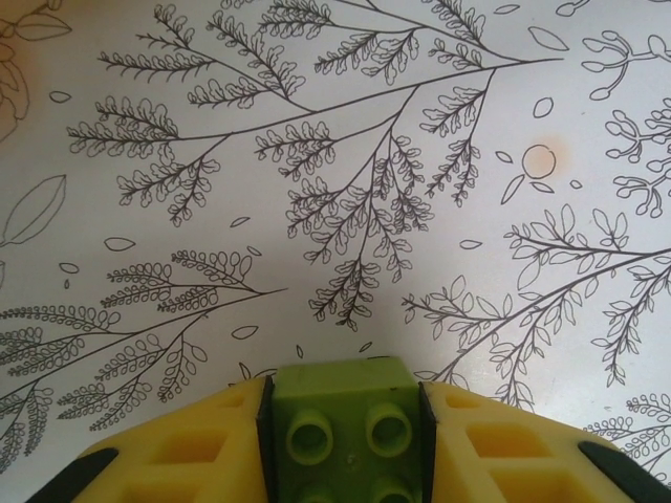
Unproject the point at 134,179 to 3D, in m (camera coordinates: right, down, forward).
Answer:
(-0.049, -0.017, 0.098)

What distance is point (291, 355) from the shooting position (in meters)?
0.103

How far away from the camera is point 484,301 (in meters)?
0.106

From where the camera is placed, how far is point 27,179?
0.314 feet

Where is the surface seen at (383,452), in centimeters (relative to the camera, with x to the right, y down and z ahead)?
(0.8, 3.9, 7.8)

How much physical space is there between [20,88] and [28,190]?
24mm

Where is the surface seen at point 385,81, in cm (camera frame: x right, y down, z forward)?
(1.1, -4.2, 10.1)

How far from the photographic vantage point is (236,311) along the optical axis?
0.101 meters

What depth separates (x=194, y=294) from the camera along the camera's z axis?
3.94 inches

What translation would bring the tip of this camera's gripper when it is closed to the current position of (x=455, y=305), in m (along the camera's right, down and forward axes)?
(0.028, -0.021, 0.012)

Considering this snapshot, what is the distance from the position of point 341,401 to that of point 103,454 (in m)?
0.041

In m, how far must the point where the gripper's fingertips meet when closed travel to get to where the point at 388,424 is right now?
0.015

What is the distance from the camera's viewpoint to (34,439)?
0.325ft

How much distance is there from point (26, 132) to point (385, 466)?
0.110 m

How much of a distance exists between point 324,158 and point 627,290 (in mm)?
88

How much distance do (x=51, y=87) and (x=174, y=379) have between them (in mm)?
76

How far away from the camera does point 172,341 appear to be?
0.100 m

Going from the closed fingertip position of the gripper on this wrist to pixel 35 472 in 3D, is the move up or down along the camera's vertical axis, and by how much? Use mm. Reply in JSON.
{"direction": "down", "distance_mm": 20}

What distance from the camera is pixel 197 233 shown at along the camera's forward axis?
99 mm

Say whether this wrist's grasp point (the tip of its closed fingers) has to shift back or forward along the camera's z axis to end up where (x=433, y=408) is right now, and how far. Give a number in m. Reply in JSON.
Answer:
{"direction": "back", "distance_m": 0.019}

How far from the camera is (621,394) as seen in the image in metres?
0.110

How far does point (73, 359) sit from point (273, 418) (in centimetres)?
5.5
